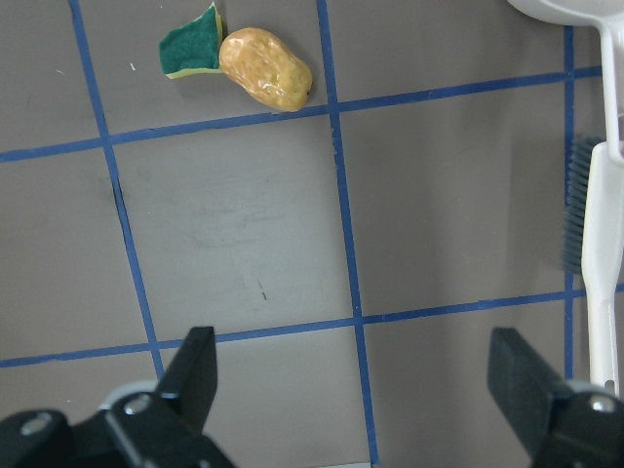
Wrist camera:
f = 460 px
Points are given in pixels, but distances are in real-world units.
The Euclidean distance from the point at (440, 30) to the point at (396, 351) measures 13.7in.
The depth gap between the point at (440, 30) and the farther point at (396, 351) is 3.3in.
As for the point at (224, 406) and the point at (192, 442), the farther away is the point at (224, 406).
